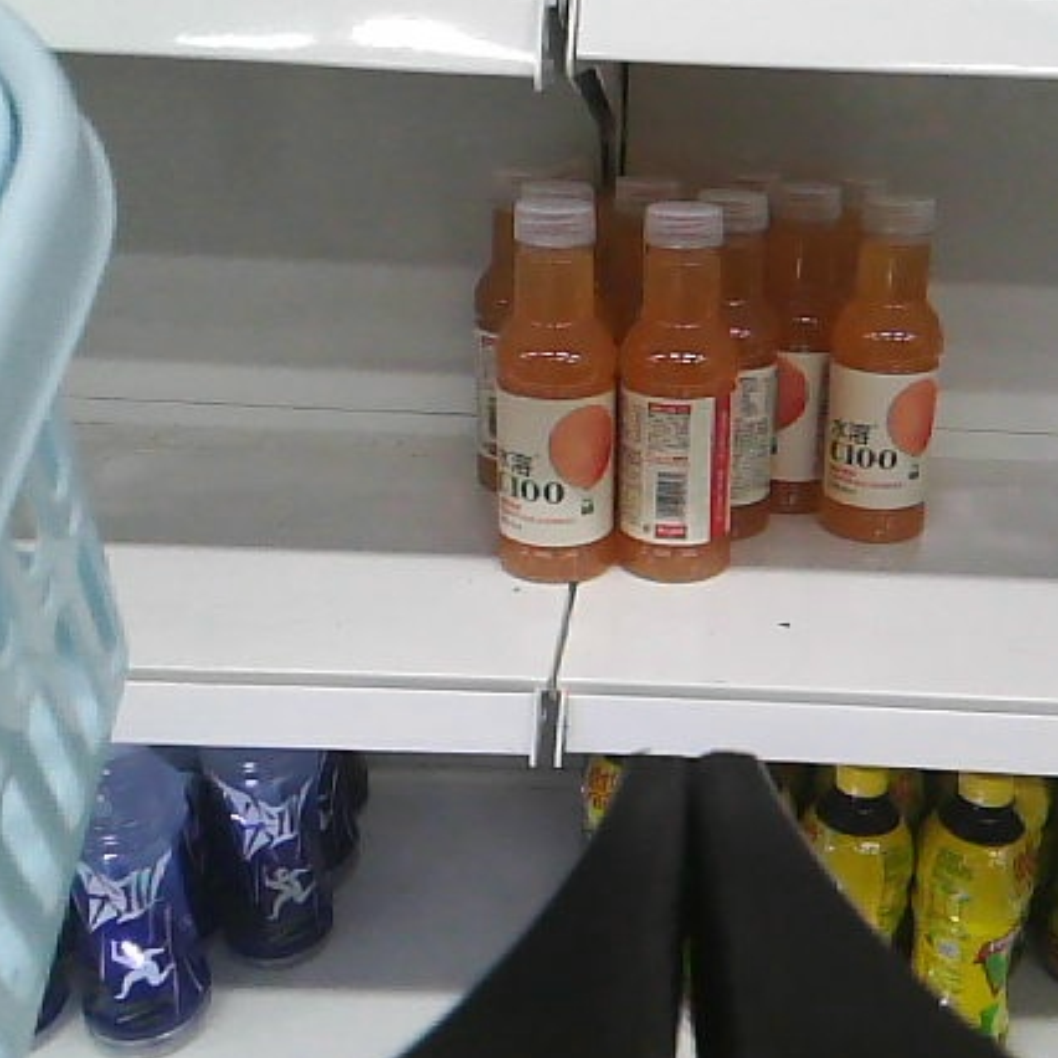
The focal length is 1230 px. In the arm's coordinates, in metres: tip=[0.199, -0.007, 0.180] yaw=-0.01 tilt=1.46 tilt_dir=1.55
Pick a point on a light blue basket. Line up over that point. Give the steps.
Light blue basket: at (8, 632)
Spot straight below the gripper: below the image
Error right in the image ≈ -0.115 m
Error up in the image ≈ 0.096 m
Image right, in the arm's axes = (cos(yaw), sin(yaw)) = (cos(-0.01), sin(-0.01)) = (1.000, -0.010)
Image up, in the arm's axes = (-sin(yaw), cos(yaw)) = (0.010, 1.000)
Move = error right × image right + error up × image up = -0.115 × (1.000, -0.010) + 0.096 × (0.010, 1.000) = (-0.114, 0.097) m
Goal = tip + move = (0.199, -0.007) + (-0.114, 0.097) = (0.085, 0.090) m
Length of the move = √((-0.114)² + 0.097²) = 0.150 m
Lined up to begin with (within 0.02 m)? 0.150 ≥ 0.02, so no
